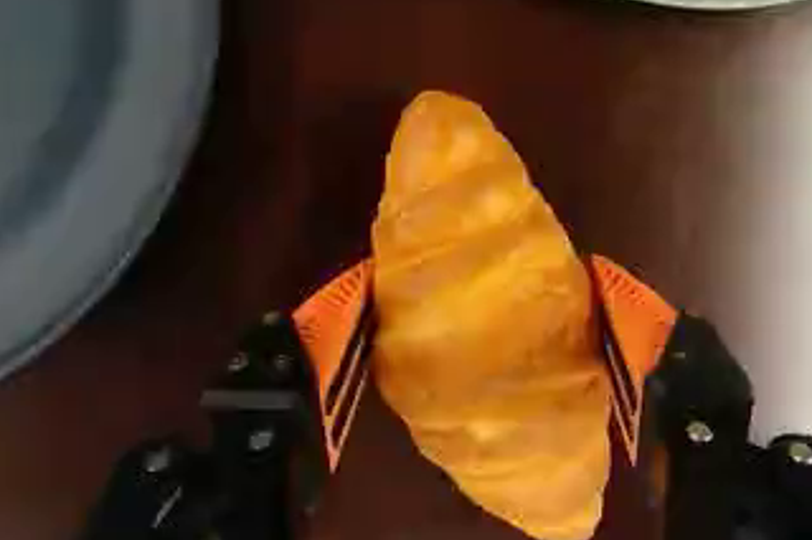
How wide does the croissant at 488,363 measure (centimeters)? Roughly 5.6 cm.
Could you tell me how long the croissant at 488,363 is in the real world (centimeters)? Roughly 10.7 cm.
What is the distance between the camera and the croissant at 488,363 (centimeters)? Roughly 15.3 cm.
